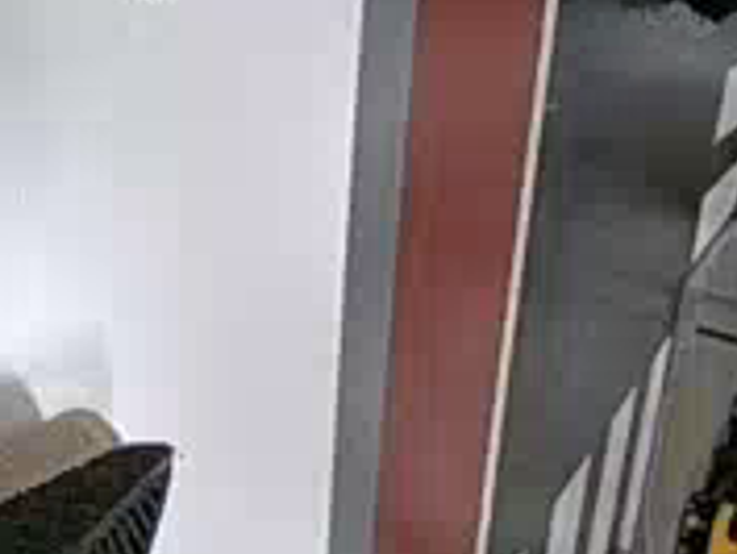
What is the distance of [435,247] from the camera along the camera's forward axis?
2690mm

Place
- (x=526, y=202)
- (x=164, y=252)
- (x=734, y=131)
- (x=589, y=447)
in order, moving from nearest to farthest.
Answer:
(x=164, y=252)
(x=526, y=202)
(x=589, y=447)
(x=734, y=131)

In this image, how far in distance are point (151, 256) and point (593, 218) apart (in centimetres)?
385.3

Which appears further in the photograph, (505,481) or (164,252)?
(505,481)

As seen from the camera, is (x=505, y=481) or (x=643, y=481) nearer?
(x=505, y=481)

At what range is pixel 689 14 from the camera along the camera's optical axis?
470.1 centimetres

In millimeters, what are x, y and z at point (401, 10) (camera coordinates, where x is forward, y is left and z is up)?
(2179, -85, 650)

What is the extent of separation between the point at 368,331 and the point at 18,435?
6.955 feet

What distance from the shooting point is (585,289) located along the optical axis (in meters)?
4.18

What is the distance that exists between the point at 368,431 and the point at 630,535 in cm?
492.3

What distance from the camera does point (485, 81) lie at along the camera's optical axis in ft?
8.86

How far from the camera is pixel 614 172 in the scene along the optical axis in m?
4.14

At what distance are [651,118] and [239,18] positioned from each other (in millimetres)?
4476

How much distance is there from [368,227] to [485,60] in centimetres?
71.2

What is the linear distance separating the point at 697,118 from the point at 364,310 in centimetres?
390.3

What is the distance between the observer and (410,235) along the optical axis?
2528 mm

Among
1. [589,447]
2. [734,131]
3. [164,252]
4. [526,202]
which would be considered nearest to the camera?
[164,252]

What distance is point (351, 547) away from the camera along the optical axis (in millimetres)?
2653

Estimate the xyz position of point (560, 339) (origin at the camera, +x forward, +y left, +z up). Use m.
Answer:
(4.009, -0.868, -0.281)

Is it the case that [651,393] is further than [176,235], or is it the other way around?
[651,393]

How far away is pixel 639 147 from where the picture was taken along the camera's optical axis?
444.0 cm

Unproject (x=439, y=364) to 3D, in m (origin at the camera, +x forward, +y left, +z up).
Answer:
(2.925, -0.237, -0.278)

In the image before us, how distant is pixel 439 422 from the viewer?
3041mm
